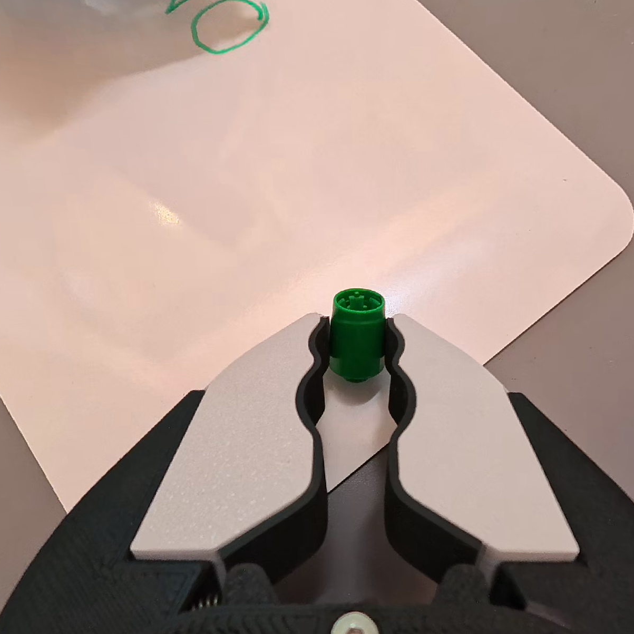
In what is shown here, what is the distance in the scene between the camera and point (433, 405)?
0.288ft

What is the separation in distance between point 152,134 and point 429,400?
0.162m

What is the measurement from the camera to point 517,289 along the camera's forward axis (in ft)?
0.503

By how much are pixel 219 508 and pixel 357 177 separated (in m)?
0.140

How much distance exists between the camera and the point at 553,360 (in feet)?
0.474

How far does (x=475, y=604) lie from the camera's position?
0.052 m

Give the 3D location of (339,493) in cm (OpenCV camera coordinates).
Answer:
(0.8, 5.8, 13.4)

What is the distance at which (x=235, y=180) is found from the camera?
0.579ft

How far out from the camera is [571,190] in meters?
0.166

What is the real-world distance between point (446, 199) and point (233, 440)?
130 mm

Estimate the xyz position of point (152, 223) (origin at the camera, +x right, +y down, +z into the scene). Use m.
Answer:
(-0.062, -0.035, 0.172)

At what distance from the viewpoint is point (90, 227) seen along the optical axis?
0.567ft

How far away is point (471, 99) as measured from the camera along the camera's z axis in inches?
7.24

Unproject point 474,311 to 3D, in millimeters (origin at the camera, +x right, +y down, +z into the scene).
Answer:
(58, -2, 152)

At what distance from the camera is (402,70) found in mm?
191

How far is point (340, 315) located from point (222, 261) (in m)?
0.063

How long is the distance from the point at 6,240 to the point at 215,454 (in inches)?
5.69
